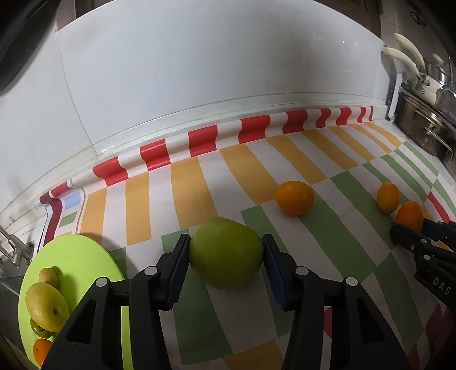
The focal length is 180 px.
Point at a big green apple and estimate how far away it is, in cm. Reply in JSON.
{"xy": [225, 252], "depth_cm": 9.3}
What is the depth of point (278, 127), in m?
0.245
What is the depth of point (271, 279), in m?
0.086
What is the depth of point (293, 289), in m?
0.066
